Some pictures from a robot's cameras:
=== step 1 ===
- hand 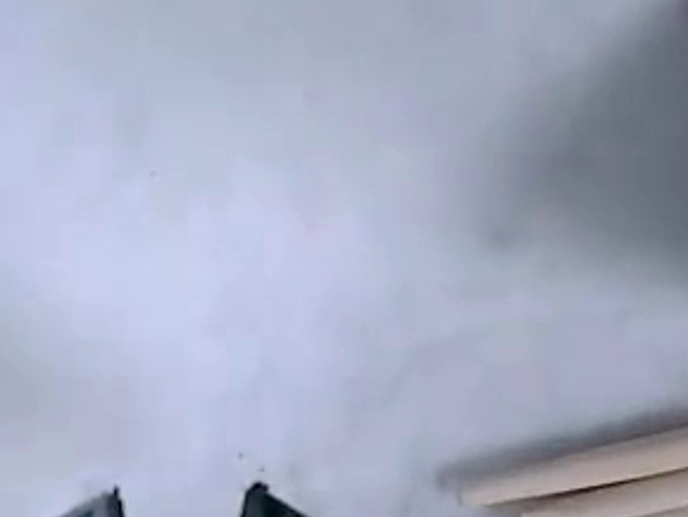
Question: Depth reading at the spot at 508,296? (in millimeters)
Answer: 157 millimeters

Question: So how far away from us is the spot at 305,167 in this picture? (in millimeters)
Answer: 152 millimeters

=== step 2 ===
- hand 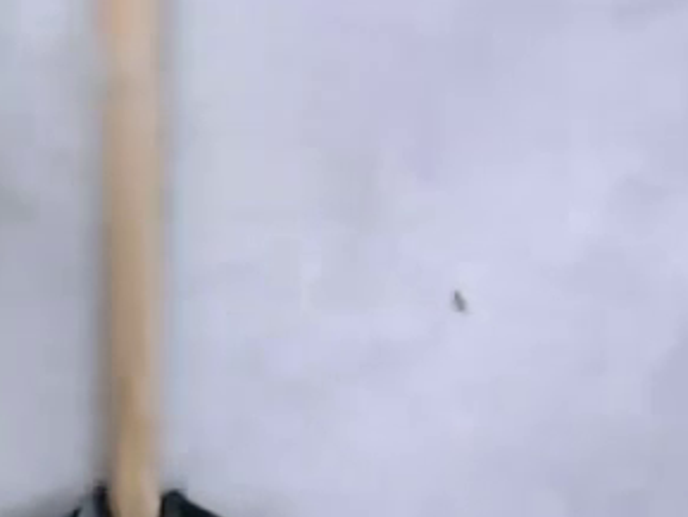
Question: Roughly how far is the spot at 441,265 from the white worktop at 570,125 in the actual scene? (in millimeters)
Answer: 18 millimeters

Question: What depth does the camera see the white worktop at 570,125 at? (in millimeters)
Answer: 107 millimeters

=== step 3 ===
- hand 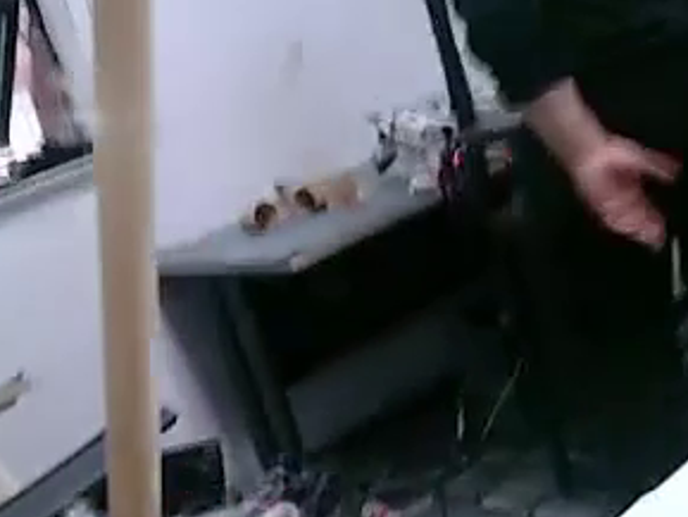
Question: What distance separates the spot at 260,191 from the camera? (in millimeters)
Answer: 2176 millimeters

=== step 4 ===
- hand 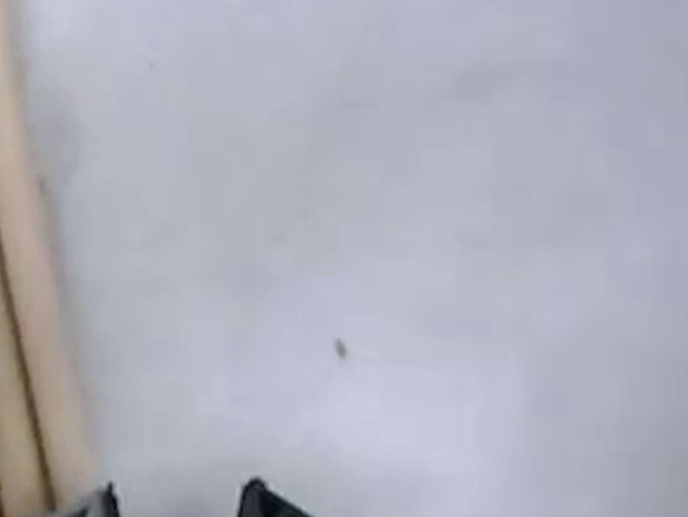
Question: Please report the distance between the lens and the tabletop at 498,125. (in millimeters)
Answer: 132 millimeters

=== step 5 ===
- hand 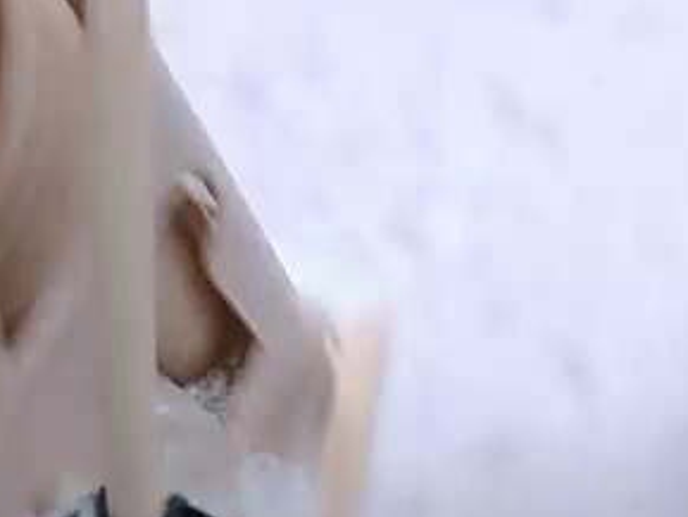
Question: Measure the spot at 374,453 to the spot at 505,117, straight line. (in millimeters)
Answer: 102 millimeters

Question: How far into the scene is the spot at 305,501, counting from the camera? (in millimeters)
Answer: 297 millimeters

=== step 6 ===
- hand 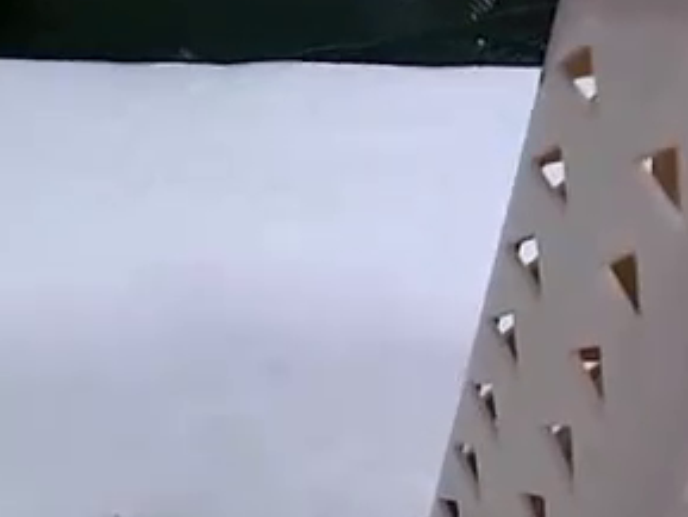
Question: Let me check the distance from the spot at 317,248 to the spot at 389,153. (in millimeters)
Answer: 54 millimeters

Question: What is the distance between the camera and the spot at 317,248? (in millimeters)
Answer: 314 millimeters

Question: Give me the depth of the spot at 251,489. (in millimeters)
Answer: 250 millimeters

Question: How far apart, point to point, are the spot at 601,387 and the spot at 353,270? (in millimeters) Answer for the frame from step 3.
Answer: 579 millimeters

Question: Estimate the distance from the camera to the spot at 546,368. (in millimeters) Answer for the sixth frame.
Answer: 180 millimeters

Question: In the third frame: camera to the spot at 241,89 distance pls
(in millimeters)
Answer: 2168 millimeters

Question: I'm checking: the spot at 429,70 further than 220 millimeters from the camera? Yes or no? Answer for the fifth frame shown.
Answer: yes

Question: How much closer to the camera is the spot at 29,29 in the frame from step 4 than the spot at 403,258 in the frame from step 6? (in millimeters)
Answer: 193 millimeters

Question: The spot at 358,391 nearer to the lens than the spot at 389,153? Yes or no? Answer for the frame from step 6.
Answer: yes

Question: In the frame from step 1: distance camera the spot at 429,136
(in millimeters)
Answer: 153 millimeters

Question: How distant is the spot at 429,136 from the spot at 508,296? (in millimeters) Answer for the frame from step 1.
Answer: 25 millimeters

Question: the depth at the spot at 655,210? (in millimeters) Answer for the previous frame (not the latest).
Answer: 307 millimeters

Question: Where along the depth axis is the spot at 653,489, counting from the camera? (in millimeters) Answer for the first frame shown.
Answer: 164 millimeters

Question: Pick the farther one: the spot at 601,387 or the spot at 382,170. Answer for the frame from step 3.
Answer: the spot at 382,170

